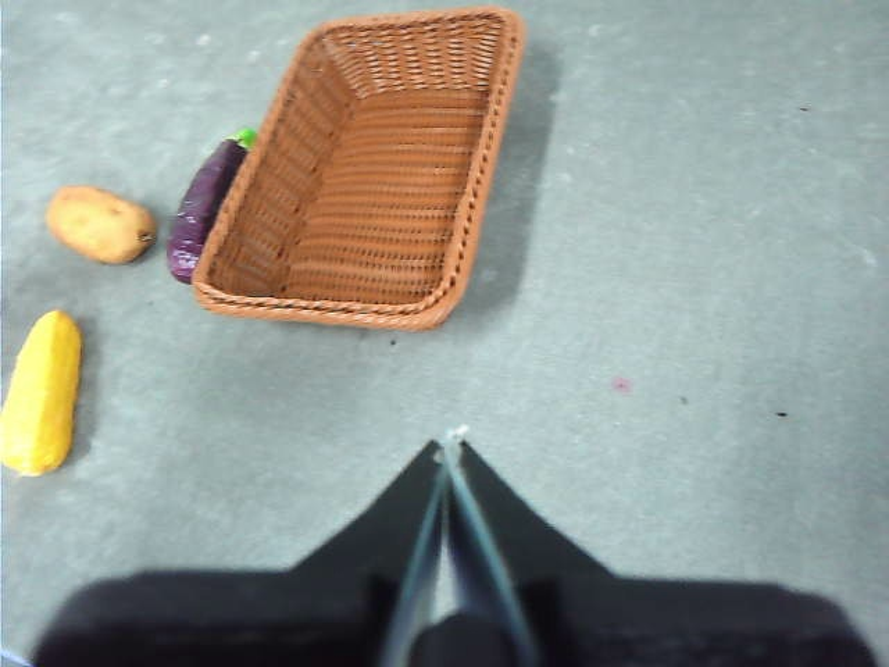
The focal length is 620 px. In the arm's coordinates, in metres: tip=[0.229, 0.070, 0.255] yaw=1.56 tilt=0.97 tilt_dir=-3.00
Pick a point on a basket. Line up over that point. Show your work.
Basket: at (364, 173)
Where the gripper would land: (545, 630)
Offset right in the image ≈ -0.124 m
Offset up in the image ≈ 0.340 m
Image right, in the arm's axes = (cos(yaw), sin(yaw)) = (cos(1.56), sin(1.56)) = (0.011, 1.000)
Image up, in the arm's axes = (-sin(yaw), cos(yaw)) = (-1.000, 0.011)
Move = offset right * image right + offset up * image up = -0.124 * (0.011, 1.000) + 0.340 * (-1.000, 0.011) = (-0.341, -0.120) m
Goal = tip + move = (0.229, 0.070) + (-0.341, -0.120) = (-0.112, -0.050) m
Distance to move = sqrt((-0.341)^2 + (-0.120)^2) = 0.361 m
Lined up before the move (within 0.02 m)? 0.361 >= 0.02, so no
